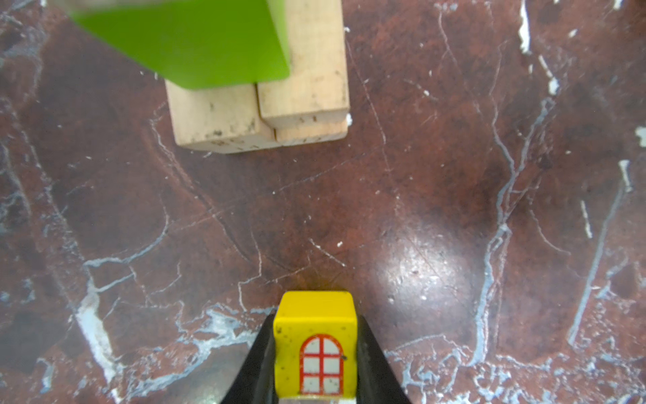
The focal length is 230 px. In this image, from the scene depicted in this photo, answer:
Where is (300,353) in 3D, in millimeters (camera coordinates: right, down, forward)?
(-7, 49, 78)

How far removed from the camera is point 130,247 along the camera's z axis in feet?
0.319

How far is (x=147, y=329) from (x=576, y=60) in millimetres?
204

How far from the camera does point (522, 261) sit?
0.308 ft

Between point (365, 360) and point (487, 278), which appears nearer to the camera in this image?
point (365, 360)

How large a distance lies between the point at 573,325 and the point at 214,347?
6.10 inches

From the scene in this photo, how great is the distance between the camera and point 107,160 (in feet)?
0.308

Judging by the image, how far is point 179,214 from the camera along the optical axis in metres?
0.095

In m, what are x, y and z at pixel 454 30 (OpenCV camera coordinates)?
(0.051, -0.061, 0.086)

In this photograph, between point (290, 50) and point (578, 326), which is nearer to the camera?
point (290, 50)

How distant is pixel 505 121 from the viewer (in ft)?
0.292

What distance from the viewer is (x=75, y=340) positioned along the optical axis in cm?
10.2

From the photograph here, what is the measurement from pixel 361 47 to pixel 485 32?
4.7 cm

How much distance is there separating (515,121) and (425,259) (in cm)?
6.2

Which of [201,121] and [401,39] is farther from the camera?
[401,39]

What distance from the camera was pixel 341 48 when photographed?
6.0 cm

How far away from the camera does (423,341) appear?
98 millimetres

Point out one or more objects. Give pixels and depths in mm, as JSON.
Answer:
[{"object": "yellow cube", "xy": [316, 346], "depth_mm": 78}, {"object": "marble table", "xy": [454, 209], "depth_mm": 93}, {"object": "lime-green bar", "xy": [185, 38], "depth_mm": 40}]
